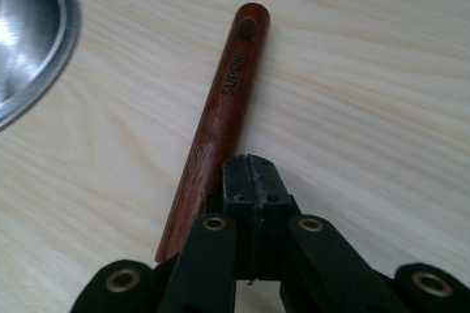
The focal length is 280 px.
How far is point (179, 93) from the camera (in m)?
0.14
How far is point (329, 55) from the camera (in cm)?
14.3
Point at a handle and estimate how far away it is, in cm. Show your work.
Location: (222, 110)
Opposite edges: (197, 129), (236, 142)
Apparent span = √((236 − 197)² + (142 − 129)²) = 41 px
Actual span ≈ 1.4 cm
Depth = focal length × actual span / apparent span = 280 × 1.4 / 41 = 9.6 cm
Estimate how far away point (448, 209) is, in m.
0.11
